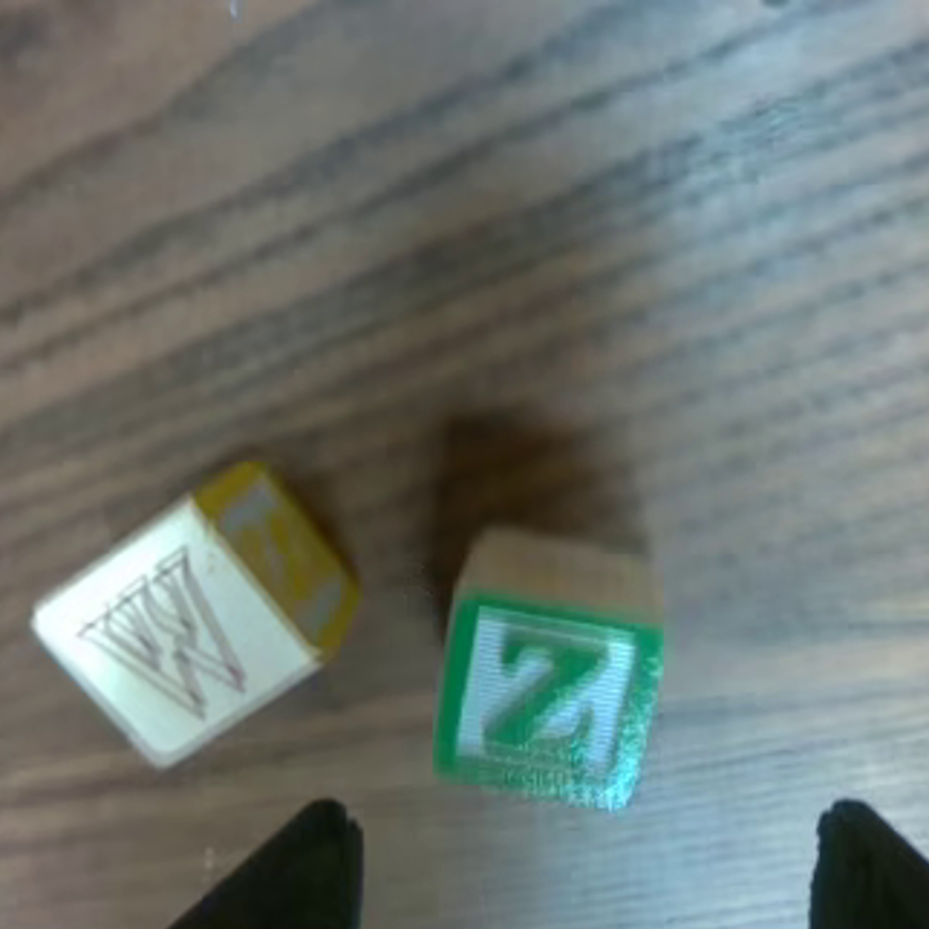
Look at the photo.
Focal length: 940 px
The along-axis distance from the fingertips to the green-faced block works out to 0.040 m.
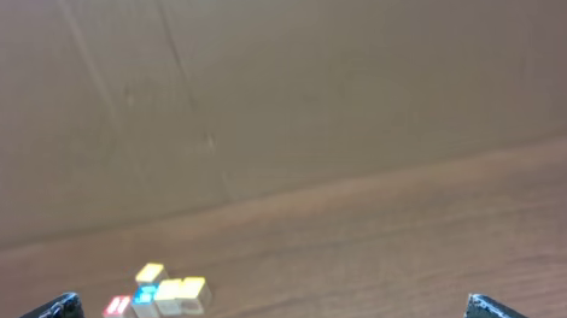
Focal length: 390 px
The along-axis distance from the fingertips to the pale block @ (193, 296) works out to 0.293 m.
